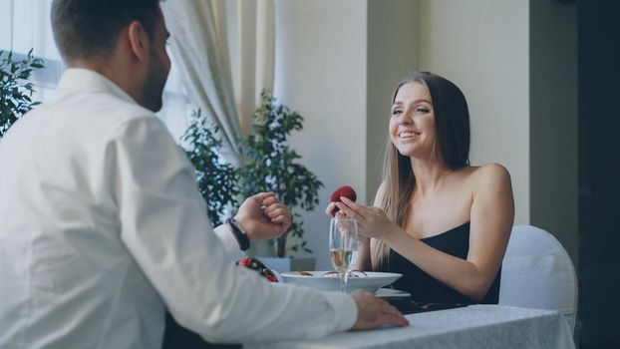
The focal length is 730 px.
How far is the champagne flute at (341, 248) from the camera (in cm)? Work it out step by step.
Edge pixels: (342, 215), (342, 292)
True size ~ 16.7 cm
Apparent size = 292 - 215 = 77 px
Distance = focal length * true size / apparent size = 730 * 16.7 / 77 = 158.3 cm
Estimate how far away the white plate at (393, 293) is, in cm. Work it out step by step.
Edge pixels: (375, 294), (410, 294)
True size ~ 8.4 cm
Apparent size = 410 - 375 = 35 px
Distance = focal length * true size / apparent size = 730 * 8.4 / 35 = 175.2 cm
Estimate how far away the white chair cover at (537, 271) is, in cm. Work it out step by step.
Edge pixels: (514, 226), (572, 331)
True size ~ 38.2 cm
Apparent size = sqrt((572 - 514)**2 + (331 - 226)**2) = 120 px
Distance = focal length * true size / apparent size = 730 * 38.2 / 120 = 232.4 cm
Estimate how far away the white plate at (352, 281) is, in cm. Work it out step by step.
Edge pixels: (280, 279), (399, 279)
True size ~ 27.5 cm
Apparent size = 399 - 280 = 119 px
Distance = focal length * true size / apparent size = 730 * 27.5 / 119 = 168.7 cm
